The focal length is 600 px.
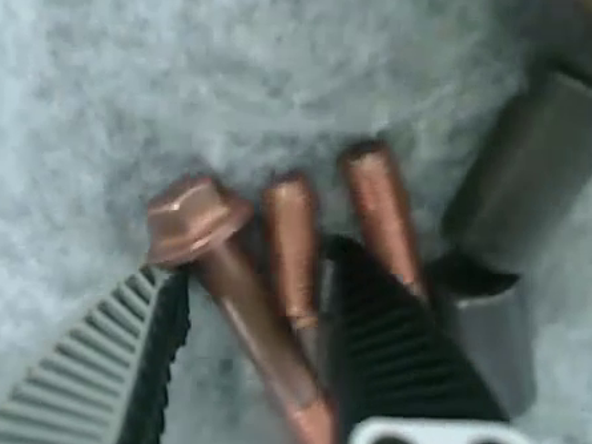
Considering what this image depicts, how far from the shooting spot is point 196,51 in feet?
0.342

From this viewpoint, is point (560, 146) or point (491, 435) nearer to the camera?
point (491, 435)

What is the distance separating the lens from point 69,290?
12.6 centimetres

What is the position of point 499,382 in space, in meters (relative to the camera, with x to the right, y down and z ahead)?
(0.043, 0.034, 0.137)

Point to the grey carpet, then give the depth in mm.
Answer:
[3,44], 100 mm

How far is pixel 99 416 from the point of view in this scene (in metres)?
0.087

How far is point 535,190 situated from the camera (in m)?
0.117

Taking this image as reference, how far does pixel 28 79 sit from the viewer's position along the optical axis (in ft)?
0.340

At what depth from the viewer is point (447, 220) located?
127mm

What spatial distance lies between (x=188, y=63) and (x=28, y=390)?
2.36 inches

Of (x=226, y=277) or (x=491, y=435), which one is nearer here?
(x=491, y=435)

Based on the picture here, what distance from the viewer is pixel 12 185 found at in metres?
0.113

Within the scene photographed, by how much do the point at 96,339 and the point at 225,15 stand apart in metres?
0.059

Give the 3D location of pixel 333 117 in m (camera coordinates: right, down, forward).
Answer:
(0.007, -0.020, 0.114)

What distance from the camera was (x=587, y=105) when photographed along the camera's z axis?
4.30 inches

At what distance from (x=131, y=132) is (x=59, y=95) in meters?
0.014

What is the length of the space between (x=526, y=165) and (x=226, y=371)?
77mm
